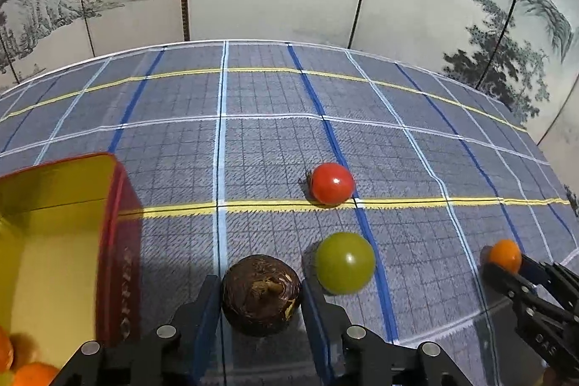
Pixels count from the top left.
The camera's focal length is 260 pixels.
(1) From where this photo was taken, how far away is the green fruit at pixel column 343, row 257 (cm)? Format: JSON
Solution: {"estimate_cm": 13.0}
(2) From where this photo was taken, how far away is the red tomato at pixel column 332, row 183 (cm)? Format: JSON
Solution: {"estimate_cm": 16.7}
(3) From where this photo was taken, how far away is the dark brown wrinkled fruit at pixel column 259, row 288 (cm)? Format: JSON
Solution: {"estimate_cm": 10.4}
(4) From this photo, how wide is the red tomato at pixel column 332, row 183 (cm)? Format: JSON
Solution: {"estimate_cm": 3.2}
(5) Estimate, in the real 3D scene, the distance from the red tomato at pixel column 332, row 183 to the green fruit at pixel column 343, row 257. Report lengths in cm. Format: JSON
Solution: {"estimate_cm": 5.8}
